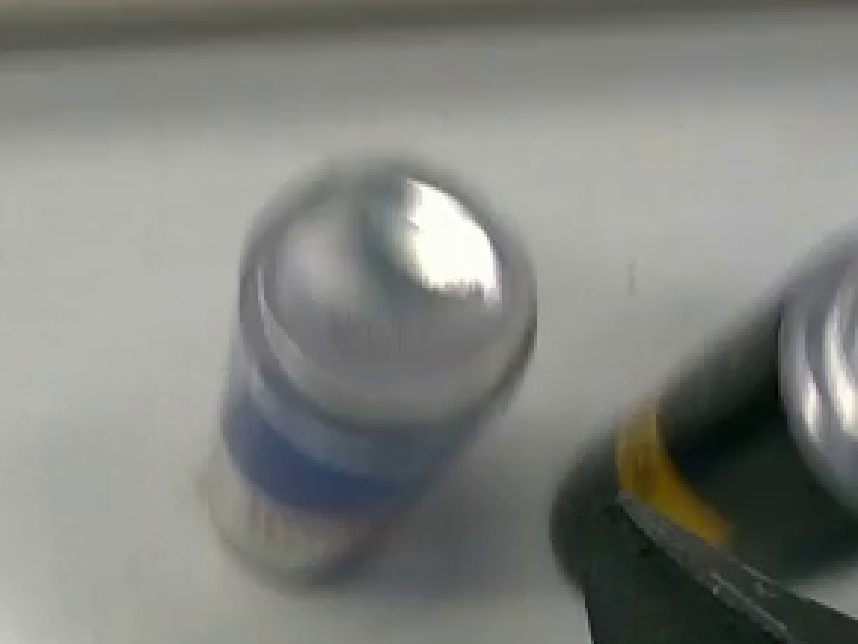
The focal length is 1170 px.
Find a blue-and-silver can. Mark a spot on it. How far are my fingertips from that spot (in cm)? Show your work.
Where the fingertips would meet: pixel (249, 517), depth ~ 14.9 cm
Blue-and-silver can: pixel (390, 295), depth ~ 18.7 cm
Ahead = object depth - fingertip depth = 18.7 - 14.9 = 3.8 cm
Right of the fingertips ~ 2.1 cm
Down from the fingertips ~ -3.1 cm
Total distance = sqrt(ahead**2 + right**2 + down**2) = sqrt(3.8**2 + 2.1**2 + (-3.1)**2) = 5.3 cm
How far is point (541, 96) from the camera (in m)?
0.372
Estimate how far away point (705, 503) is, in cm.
23.1
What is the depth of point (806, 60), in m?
0.391
